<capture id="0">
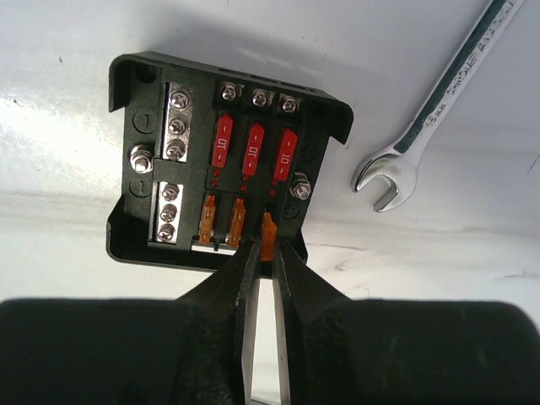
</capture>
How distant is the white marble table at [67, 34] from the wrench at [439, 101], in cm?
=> 16.4 cm
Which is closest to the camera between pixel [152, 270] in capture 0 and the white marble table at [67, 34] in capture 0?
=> the white marble table at [67, 34] in capture 0
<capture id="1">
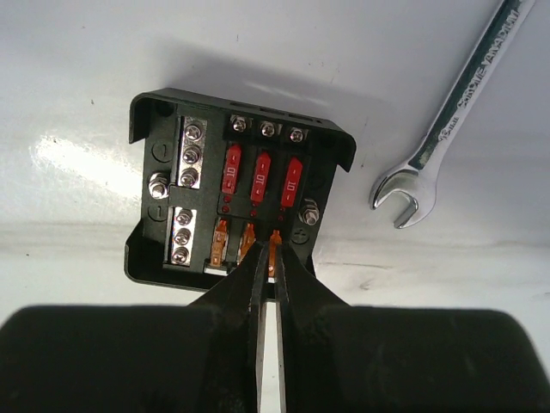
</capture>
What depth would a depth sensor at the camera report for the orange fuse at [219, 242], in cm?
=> 14.7 cm
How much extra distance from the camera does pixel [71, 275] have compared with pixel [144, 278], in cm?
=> 3.9 cm
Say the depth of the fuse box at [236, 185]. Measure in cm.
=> 13.9 cm
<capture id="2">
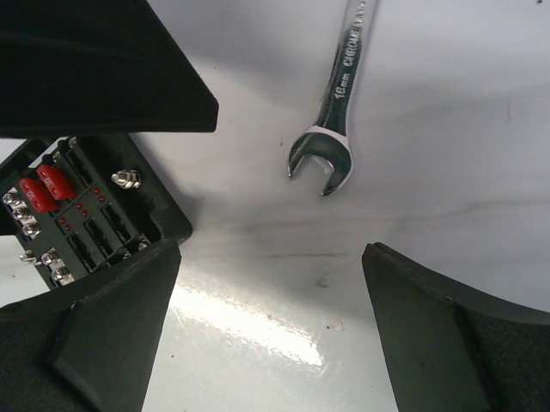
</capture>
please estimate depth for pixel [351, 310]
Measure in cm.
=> 17.2 cm
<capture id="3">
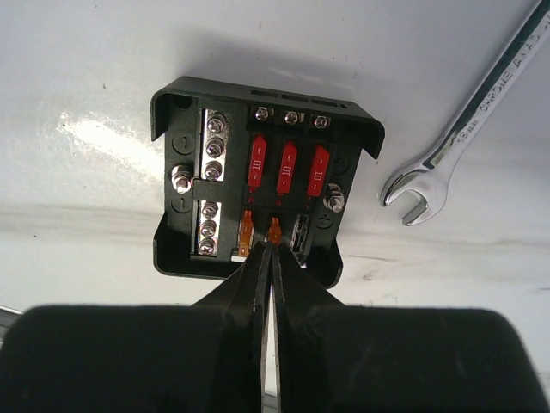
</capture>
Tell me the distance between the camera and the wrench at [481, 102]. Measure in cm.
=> 15.7 cm
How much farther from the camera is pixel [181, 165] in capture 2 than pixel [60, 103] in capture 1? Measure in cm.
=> 3.3 cm
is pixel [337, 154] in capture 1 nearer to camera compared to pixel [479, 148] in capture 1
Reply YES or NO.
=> YES
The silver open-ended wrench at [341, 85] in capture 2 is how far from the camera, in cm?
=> 16.7 cm
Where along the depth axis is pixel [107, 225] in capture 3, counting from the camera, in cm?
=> 18.1 cm
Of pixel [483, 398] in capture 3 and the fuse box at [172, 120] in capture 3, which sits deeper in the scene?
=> the fuse box at [172, 120] in capture 3
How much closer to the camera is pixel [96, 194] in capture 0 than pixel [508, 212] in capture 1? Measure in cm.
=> 2.6 cm
